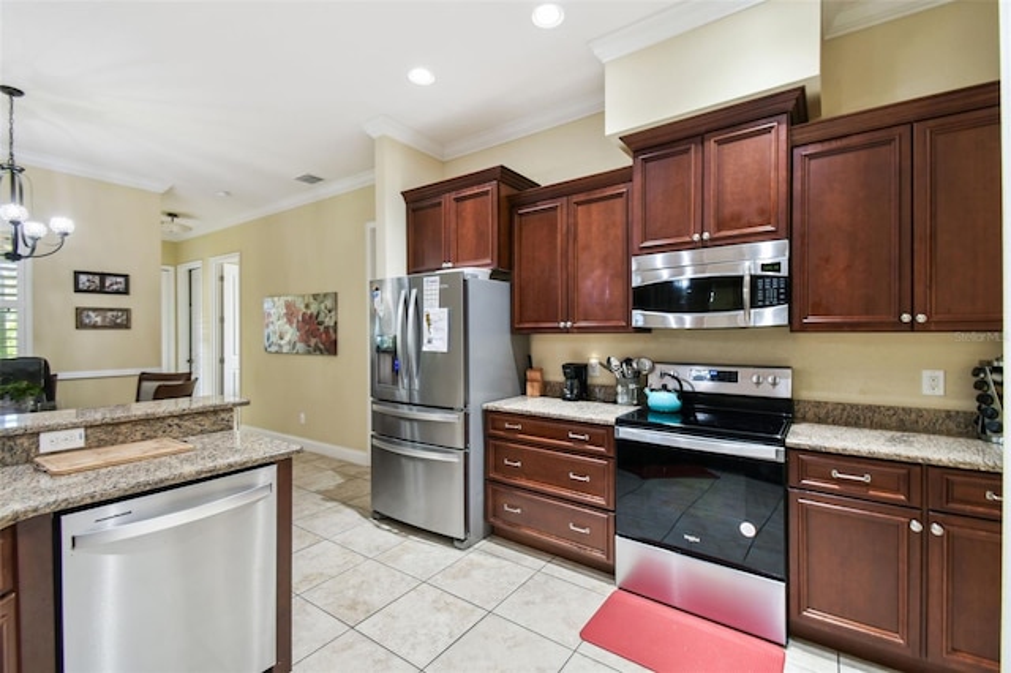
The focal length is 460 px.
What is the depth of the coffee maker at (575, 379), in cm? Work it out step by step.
Edge pixels: (574, 362), (574, 401)
Real size ≈ 26.6 cm
Size in pixels = 401 − 362 = 39 px
Distance from the camera = focal length × real size / size in pixels = 460 × 26.6 / 39 = 313.7 cm
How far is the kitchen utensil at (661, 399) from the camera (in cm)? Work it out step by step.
Edge pixels: (645, 401), (681, 401)
Real size ≈ 20.8 cm
Size in pixels = 681 − 645 = 36 px
Distance from the camera = focal length × real size / size in pixels = 460 × 20.8 / 36 = 265.8 cm
